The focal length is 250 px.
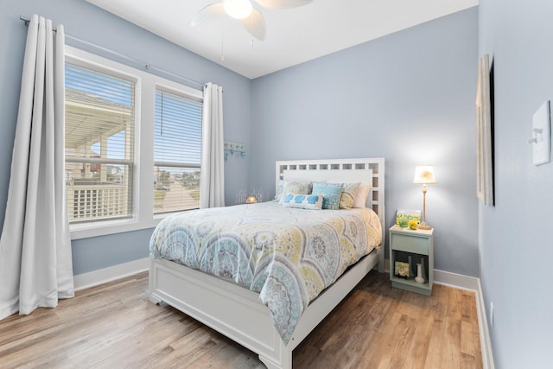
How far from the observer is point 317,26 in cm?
293

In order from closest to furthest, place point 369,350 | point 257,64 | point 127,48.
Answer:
point 369,350, point 127,48, point 257,64

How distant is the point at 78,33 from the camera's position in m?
2.50

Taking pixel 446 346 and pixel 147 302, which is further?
pixel 147 302

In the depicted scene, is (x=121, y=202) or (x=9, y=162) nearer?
(x=9, y=162)

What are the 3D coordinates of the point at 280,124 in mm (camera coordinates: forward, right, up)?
(4133, 65, 1010)

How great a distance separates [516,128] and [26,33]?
3.57 meters

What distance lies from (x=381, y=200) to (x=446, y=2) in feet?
7.07

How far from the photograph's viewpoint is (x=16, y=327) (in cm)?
188

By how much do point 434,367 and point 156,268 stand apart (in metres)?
2.18

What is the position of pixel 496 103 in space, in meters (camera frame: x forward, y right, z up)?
(1.36, 1.21, 0.45)

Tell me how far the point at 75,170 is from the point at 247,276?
7.58 feet

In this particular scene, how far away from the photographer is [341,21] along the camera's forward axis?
2.83 meters

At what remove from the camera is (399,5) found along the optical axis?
2578 millimetres

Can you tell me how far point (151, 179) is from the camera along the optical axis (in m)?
3.14

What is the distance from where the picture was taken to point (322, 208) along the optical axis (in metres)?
2.79

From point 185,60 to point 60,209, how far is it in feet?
7.88

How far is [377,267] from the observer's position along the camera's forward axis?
303cm

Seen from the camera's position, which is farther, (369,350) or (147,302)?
(147,302)

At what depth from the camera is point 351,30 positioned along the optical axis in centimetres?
301

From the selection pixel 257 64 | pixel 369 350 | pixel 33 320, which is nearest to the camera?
pixel 369 350

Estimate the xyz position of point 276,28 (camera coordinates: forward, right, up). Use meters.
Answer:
(2.98, 0.01, 1.87)

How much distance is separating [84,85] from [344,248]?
10.2 feet
